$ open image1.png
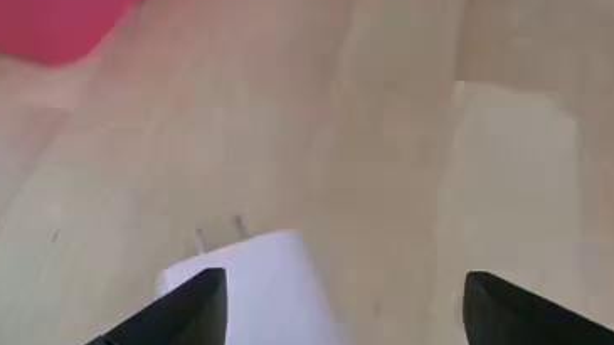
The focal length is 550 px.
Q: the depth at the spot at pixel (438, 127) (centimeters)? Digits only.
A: 20.7
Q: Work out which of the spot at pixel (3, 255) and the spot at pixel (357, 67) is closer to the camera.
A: spot at pixel (3, 255)
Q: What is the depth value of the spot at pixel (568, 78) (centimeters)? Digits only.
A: 22.6
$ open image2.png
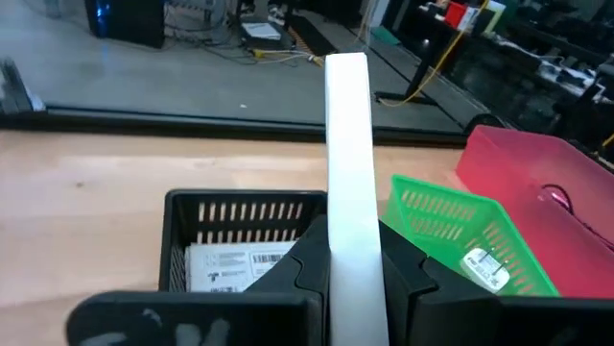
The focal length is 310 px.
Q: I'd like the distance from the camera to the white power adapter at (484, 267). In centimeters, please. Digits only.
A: 23.8
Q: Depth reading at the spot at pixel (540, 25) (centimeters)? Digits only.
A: 289.6
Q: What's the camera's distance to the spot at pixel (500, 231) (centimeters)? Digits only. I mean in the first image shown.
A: 18.1
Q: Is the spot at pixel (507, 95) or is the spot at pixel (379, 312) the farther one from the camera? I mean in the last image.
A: spot at pixel (507, 95)
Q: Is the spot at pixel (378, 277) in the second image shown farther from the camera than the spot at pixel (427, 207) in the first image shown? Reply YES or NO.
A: NO
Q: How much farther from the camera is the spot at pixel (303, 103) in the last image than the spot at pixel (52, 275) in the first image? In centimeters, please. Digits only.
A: 211.3
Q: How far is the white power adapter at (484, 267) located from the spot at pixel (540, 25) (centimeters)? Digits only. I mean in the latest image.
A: 366.7
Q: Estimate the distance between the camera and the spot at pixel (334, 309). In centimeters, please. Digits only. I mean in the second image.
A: 7.5
